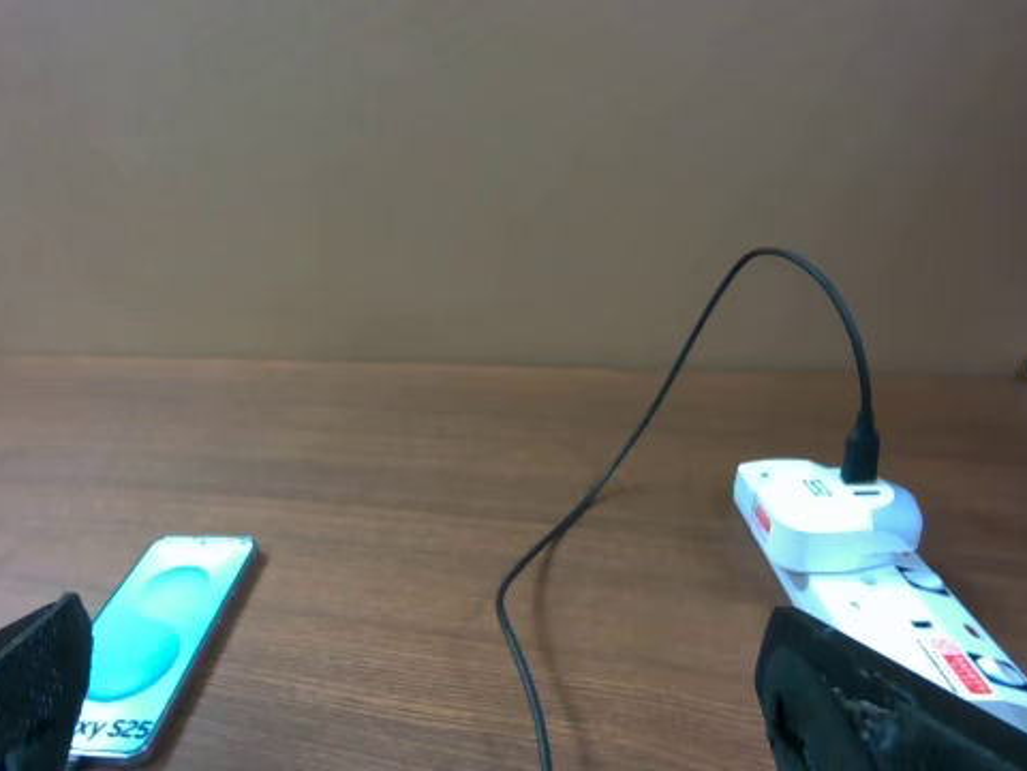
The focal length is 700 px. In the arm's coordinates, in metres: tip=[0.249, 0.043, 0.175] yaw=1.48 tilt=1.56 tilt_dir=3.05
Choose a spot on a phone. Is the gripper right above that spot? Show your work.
Phone: pixel (167, 602)
Where the gripper would land: below the picture
Offset right in the picture ≈ -0.154 m
Offset up in the picture ≈ 0.219 m
Picture right, in the arm's axes = (cos(yaw), sin(yaw)) = (cos(1.48), sin(1.48)) = (0.091, 0.996)
Picture up, in the arm's axes = (-sin(yaw), cos(yaw)) = (-0.996, 0.091)
Move = offset right · picture right + offset up · picture up = -0.154 · (0.091, 0.996) + 0.219 · (-0.996, 0.091) = (-0.232, -0.133) m
Target = tip + move = (0.249, 0.043) + (-0.232, -0.133) = (0.017, -0.090) m
Length of the move = √((-0.232)² + (-0.133)²) = 0.267 m
Lined up (within 0.02 m)? 0.267 ≥ 0.02, so no
